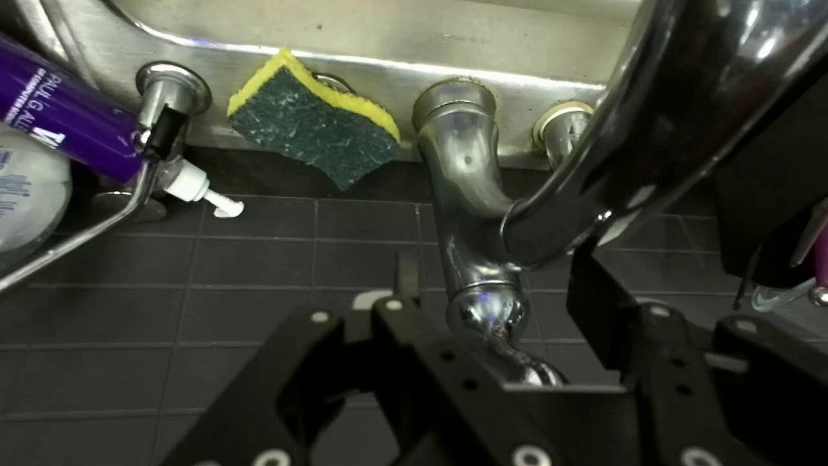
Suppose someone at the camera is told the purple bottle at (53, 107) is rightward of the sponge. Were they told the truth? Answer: No
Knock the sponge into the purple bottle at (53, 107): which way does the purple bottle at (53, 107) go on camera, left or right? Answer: Left
